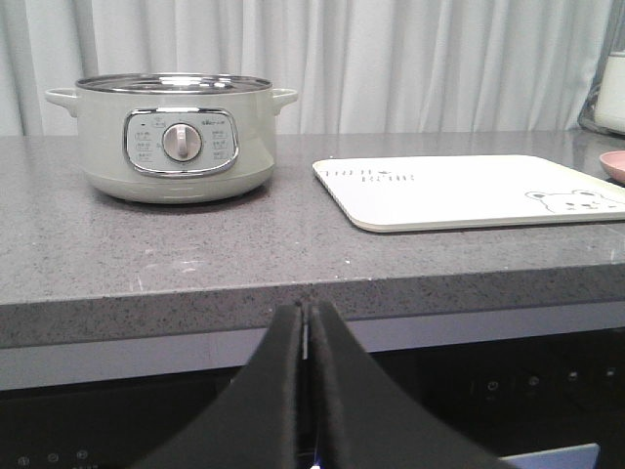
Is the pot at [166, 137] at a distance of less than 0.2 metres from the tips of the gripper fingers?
No
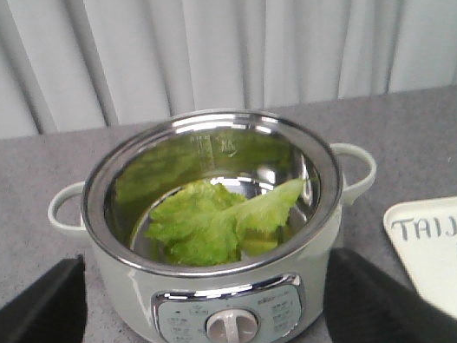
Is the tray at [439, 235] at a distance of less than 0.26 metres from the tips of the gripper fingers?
No
